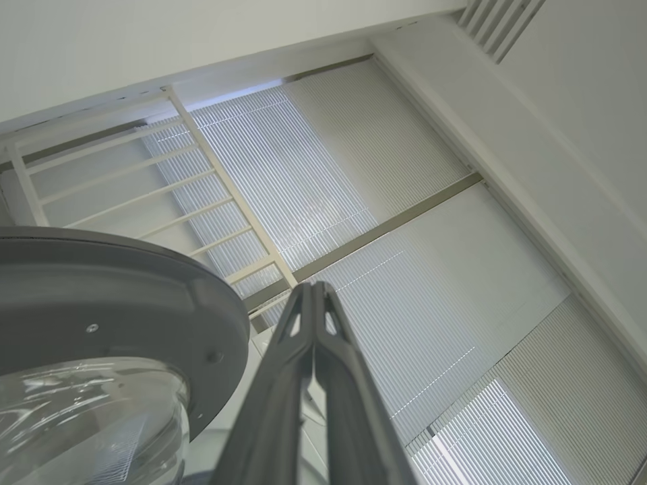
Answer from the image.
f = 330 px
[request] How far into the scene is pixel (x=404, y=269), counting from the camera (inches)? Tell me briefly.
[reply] Looking through the camera, pixel (x=404, y=269) is about 58.4 in away.
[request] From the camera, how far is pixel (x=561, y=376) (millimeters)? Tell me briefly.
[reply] Along the camera's viewing axis, pixel (x=561, y=376) is 1445 mm out.
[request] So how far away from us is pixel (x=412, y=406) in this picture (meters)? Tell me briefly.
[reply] The camera is separated from pixel (x=412, y=406) by 1.307 m.
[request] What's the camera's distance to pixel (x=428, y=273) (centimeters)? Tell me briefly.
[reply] Pixel (x=428, y=273) appears at a camera distance of 150.0 cm.
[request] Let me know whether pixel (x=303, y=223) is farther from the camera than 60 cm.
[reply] Yes
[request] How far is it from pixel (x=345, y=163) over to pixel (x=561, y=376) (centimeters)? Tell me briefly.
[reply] The distance from pixel (x=345, y=163) to pixel (x=561, y=376) is 137.4 cm.
